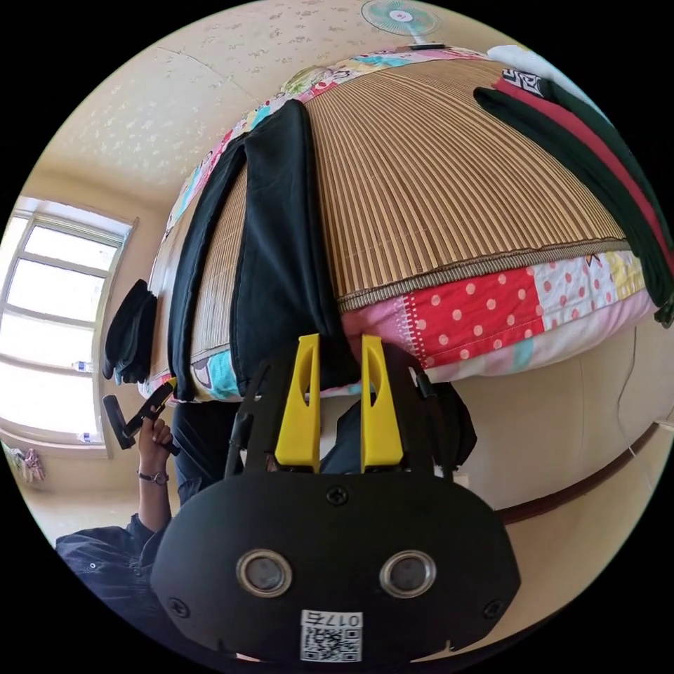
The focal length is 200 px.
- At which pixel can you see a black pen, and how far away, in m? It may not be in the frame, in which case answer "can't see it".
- can't see it
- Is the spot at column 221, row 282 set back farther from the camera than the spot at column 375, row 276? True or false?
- True.
